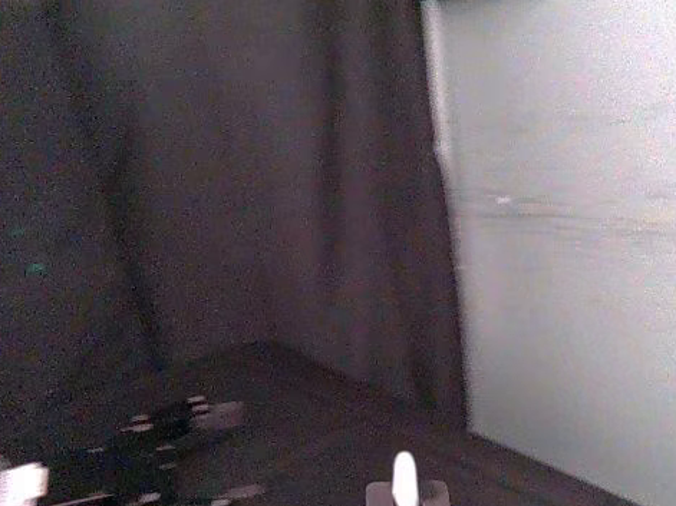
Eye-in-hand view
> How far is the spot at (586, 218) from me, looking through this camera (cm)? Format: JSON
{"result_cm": 70.2}
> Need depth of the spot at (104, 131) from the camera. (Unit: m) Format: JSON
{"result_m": 0.697}
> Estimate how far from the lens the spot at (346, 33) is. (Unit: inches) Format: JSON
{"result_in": 30.1}
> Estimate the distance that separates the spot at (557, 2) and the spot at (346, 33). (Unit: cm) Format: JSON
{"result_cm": 26.5}
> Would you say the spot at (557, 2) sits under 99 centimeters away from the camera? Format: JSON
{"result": true}
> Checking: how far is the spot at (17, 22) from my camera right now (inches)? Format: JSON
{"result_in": 25.2}
